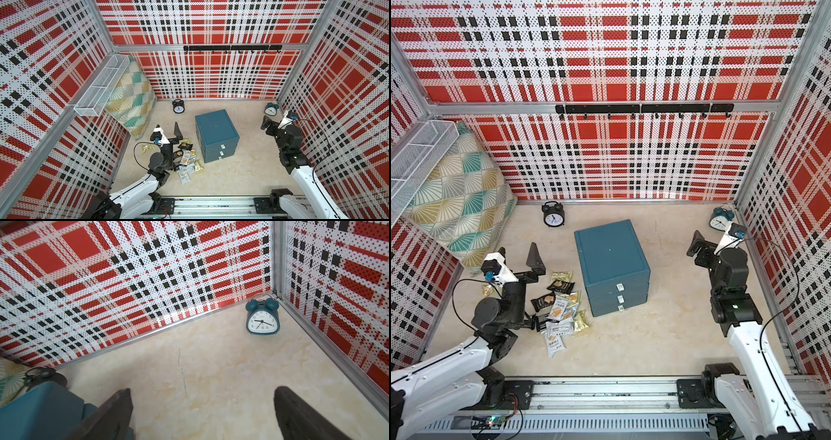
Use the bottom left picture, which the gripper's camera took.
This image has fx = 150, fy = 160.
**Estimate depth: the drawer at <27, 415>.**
About 19.2 cm

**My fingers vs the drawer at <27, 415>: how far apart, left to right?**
Left: 21.8 cm

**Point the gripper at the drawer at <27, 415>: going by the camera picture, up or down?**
Down

